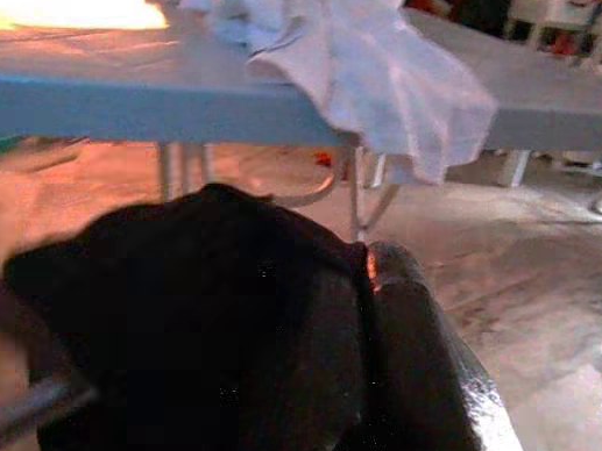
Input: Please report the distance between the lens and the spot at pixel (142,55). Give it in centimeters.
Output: 39.7 centimeters or so.
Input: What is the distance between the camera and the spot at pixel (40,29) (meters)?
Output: Depth: 0.445 meters.
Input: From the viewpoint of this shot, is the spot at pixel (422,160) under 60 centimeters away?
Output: yes
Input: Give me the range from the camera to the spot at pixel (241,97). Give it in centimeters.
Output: Around 34.7 centimeters.
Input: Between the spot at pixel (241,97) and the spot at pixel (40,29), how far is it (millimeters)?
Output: 238 millimeters
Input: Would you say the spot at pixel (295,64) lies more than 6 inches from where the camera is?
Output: yes
